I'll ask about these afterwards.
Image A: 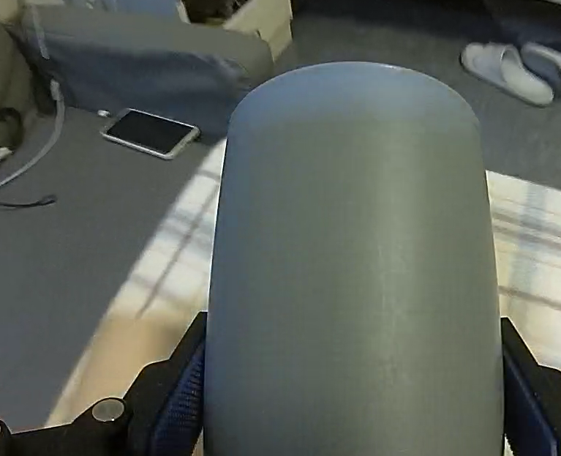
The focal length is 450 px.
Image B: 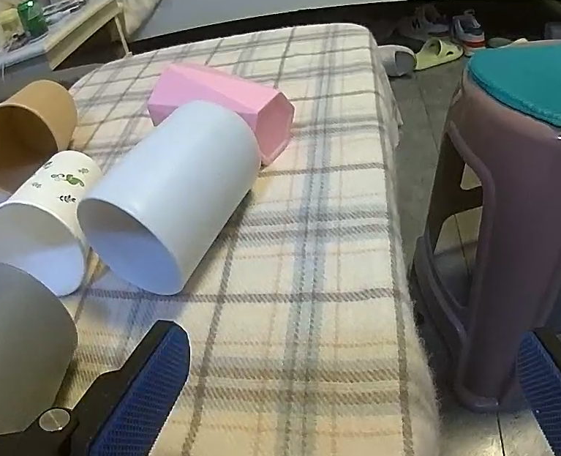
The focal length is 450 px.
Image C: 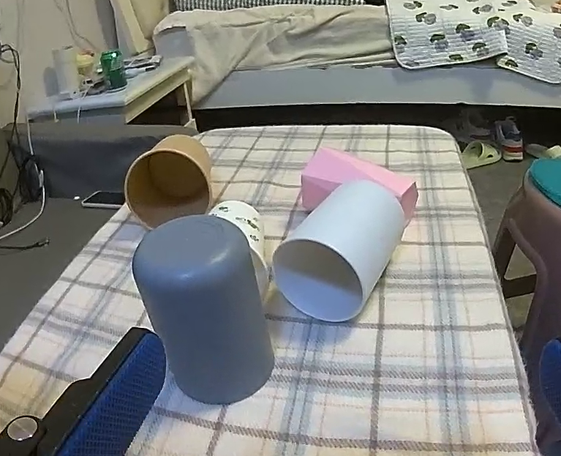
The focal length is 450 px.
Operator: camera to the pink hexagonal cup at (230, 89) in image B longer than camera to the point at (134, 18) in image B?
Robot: Nope.
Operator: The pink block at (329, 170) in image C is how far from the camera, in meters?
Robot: Approximately 0.407 m.
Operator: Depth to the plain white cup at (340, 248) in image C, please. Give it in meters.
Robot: I'd say 0.287 m.
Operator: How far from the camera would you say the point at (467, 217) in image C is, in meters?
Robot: 0.411 m, roughly.
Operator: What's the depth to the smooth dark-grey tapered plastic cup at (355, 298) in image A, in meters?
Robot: Approximately 0.082 m.
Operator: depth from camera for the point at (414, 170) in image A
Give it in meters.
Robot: The camera is 0.089 m from the point at (414, 170) in image A.
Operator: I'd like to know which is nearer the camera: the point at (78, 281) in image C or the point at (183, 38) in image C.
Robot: The point at (78, 281) in image C sits closer.
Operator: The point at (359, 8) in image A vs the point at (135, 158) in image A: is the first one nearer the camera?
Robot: Nope.
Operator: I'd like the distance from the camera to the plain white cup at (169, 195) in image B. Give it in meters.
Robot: Estimated at 0.218 m.
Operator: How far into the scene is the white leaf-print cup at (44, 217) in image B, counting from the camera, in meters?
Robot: Looks like 0.238 m.
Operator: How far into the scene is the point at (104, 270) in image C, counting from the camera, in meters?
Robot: Somewhere near 0.407 m.
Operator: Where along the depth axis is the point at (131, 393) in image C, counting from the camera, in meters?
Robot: I'd say 0.094 m.
